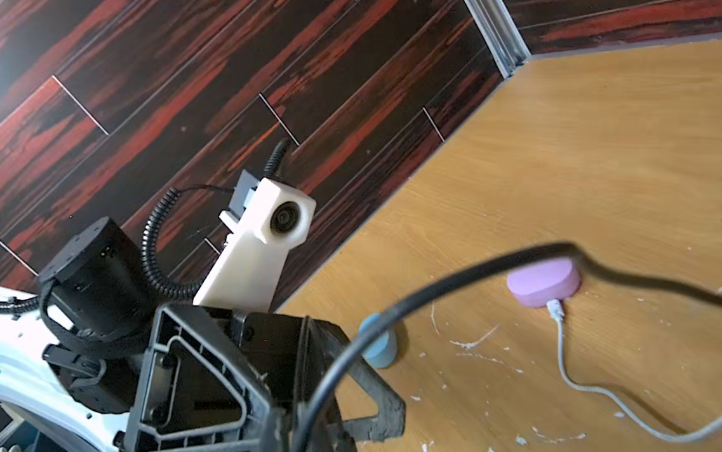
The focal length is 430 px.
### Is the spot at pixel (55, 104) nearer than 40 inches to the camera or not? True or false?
True.

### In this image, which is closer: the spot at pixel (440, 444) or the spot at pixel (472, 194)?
spot at pixel (440, 444)

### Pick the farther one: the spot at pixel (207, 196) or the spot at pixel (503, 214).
spot at pixel (207, 196)

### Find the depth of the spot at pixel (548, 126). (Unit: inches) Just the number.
25.2

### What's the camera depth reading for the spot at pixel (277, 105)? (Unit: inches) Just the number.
27.8

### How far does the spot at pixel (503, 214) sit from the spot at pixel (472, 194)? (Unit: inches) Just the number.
2.8

